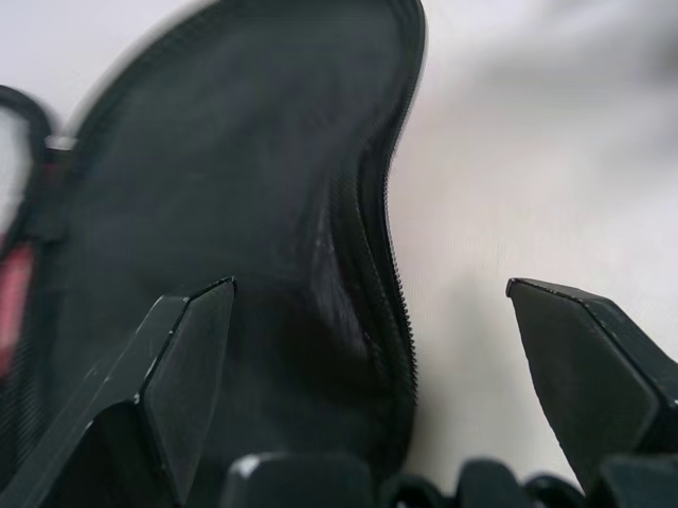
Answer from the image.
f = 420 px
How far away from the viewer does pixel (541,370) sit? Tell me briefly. 8.9 cm or so.
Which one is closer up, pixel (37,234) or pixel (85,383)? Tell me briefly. Pixel (85,383) is in front.
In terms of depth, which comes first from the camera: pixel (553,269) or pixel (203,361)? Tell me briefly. That's pixel (203,361).
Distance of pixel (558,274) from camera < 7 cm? No
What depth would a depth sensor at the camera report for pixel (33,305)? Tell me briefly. Somewhere near 16.7 cm.
